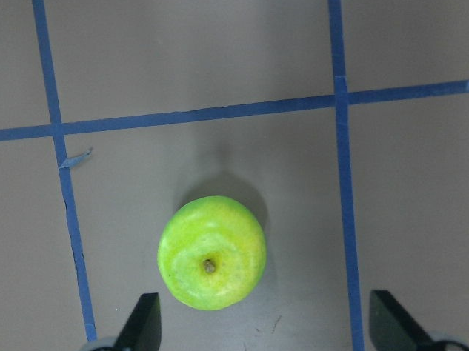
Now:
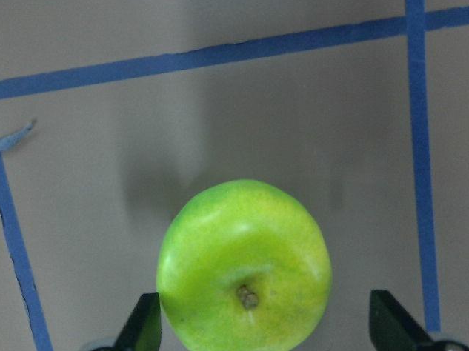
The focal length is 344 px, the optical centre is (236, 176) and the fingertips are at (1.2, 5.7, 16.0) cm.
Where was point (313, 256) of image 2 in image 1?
[249, 245]
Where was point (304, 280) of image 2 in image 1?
[241, 258]
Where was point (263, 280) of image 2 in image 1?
[218, 256]
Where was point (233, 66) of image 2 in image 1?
[217, 121]
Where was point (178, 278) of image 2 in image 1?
[169, 251]
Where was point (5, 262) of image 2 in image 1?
[65, 237]
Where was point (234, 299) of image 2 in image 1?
[201, 266]
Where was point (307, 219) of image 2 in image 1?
[249, 223]
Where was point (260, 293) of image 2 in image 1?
[216, 264]
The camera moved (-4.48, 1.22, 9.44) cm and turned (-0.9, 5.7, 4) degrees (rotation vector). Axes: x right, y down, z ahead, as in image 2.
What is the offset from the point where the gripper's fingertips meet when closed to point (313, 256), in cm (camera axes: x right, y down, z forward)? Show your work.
Match in image 1: (249, 245)
Lens distortion: small
Corrected for the turn = (249, 245) rotated by (0.9, -5.7, -4) degrees = (219, 240)
Shift in x = 219 − 313 = -94 px
Pixels from centre = 219 − 236 = -17 px
Depth = (focal length × move right − pixels from centre × move ahead) ÷ shift = (344 × (-4.48) − (-17) × 9.44) ÷ (-94) = (-1541.12 − (-160.48)) ÷ (-94) = -1380.64 ÷ (-94) = 14.7 cm
Right of the camera = (x − centre x) × depth ÷ focal length = (313 − 236) × 14.7 ÷ 344 = 3.3 cm
Down from the camera = (y − centre y) × depth ÷ focal length = (256 − 176) × 14.7 ÷ 344 = 3.4 cm
Offset = (right, down, depth) − fingertips = (3.3, 3.4, 14.7) − (1.2, 5.7, 16.0) = (2.1, -2.3, -1.3) cm
Would the fingertips close on that exact spot? no
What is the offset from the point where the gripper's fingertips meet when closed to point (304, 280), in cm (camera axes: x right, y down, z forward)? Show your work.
Match in image 1: (241, 258)
Lens distortion: small
Corrected for the turn = (241, 258) rotated by (0.9, -5.7, -4) degrees = (212, 253)
Shift in x = 212 − 304 = -92 px
Pixels from centre = 212 − 236 = -24 px
Depth = (focal length × move right − pixels from centre × move ahead) ÷ shift = (344 × (-4.48) − (-24) × 9.44) ÷ (-92) = (-1541.12 − (-226.56)) ÷ (-92) = -1314.56 ÷ (-92) = 14.3 cm
Right of the camera = (x − centre x) × depth ÷ focal length = (304 − 236) × 14.3 ÷ 344 = 2.8 cm
Down from the camera = (y − centre y) × depth ÷ focal length = (280 − 176) × 14.3 ÷ 344 = 4.3 cm
Offset = (right, down, depth) − fingertips = (2.8, 4.3, 14.3) − (1.2, 5.7, 16.0) = (1.6, -1.4, -1.7) cm
Would the fingertips close on that exact spot? maybe
